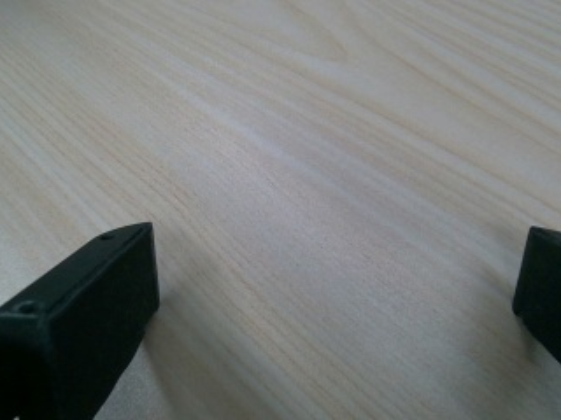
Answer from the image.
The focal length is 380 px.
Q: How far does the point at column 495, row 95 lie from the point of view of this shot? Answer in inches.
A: Maybe 5 inches.
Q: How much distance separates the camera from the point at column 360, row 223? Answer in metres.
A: About 0.11 metres.
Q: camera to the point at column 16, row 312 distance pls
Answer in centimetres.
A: The point at column 16, row 312 sits about 5 centimetres away.
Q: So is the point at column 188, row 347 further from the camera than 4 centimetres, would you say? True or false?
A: true
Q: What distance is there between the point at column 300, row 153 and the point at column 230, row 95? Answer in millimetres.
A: 34 millimetres or so.
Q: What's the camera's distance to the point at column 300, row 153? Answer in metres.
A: About 0.12 metres from the camera.
